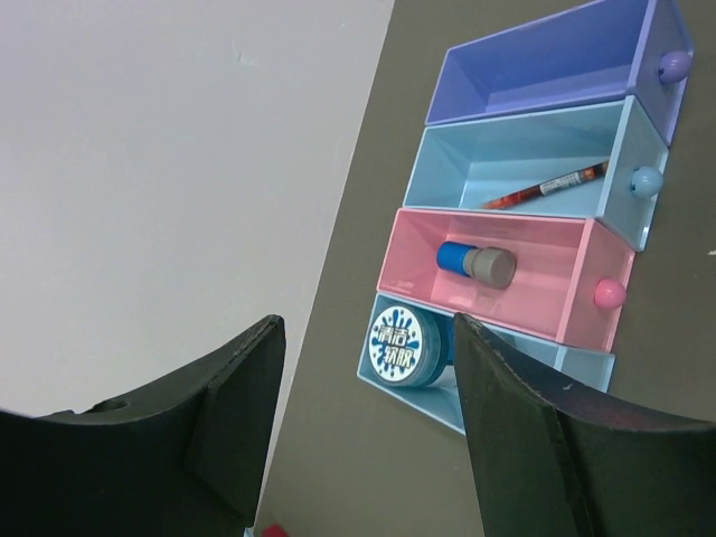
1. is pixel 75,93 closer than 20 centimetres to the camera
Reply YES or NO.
NO
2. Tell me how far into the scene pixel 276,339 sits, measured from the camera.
About 13.6 centimetres from the camera.
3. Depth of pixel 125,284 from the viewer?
42.7 centimetres from the camera.
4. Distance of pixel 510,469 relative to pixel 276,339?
I'd say 7.7 centimetres.
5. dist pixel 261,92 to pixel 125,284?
About 25.3 centimetres apart.
